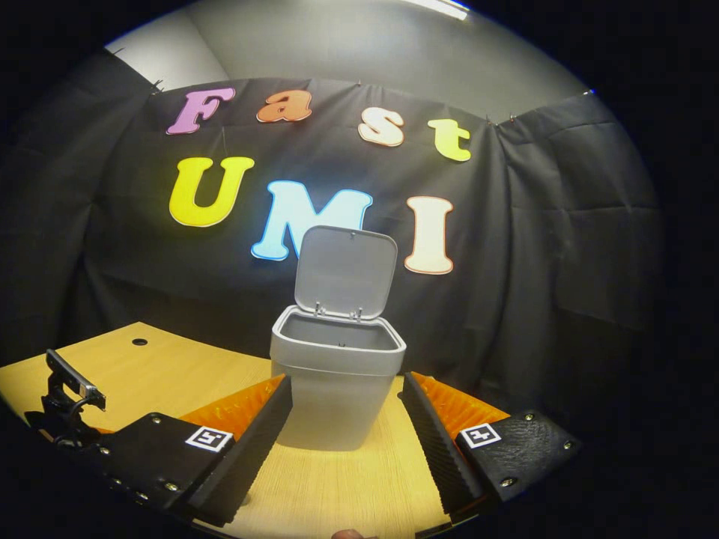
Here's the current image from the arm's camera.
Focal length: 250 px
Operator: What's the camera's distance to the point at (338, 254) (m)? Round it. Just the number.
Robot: 0.47
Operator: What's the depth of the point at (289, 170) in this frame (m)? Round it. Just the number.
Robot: 0.71
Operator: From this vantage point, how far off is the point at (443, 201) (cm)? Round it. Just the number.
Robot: 78
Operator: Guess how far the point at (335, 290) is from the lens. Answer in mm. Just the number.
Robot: 489
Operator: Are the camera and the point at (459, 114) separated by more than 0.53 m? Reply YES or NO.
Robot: YES.
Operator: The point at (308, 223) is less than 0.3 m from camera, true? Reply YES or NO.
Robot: NO.
